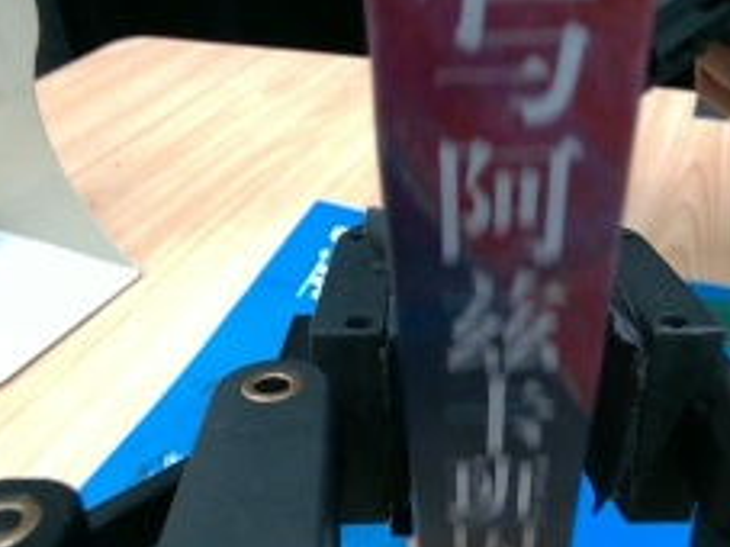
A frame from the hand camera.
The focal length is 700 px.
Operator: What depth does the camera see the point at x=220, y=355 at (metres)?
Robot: 0.236
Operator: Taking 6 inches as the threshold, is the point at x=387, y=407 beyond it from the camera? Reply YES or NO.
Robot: NO
